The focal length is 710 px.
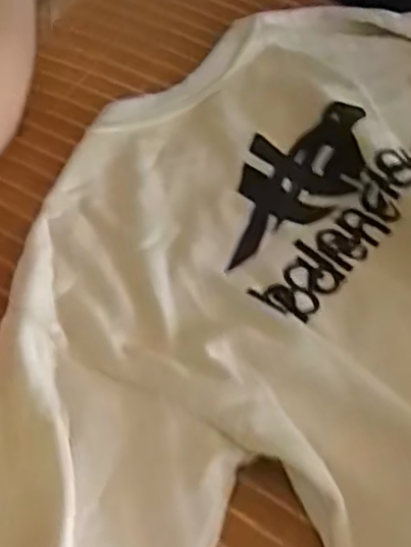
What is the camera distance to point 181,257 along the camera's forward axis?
551 millimetres

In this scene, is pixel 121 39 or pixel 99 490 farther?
pixel 121 39

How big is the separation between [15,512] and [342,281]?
275 millimetres

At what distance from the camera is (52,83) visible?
0.665 metres

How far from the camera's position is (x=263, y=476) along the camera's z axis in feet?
1.574

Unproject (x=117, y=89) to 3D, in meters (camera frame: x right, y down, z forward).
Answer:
(-0.083, -0.173, 0.651)

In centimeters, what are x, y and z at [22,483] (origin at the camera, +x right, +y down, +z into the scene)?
(-10.7, 12.1, 43.9)

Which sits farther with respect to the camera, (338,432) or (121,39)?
(121,39)

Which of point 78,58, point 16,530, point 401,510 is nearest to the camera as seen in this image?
point 16,530

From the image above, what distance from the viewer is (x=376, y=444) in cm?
48.1

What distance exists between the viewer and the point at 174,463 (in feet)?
1.507

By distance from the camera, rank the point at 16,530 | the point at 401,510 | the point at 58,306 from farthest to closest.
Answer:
the point at 58,306 > the point at 401,510 > the point at 16,530

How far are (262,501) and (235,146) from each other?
28.0 cm

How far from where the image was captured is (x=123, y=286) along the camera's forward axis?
54.0 centimetres

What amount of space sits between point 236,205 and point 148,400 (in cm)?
17.9

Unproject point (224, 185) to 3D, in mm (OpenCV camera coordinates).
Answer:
(16, -73, 582)

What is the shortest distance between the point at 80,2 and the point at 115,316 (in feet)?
1.225

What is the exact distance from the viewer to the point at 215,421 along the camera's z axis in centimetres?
46.7

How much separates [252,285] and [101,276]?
0.115 m

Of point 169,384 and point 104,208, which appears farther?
point 104,208

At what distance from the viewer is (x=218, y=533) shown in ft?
1.492

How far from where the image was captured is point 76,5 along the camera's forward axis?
710 millimetres

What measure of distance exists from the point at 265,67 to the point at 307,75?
0.134ft
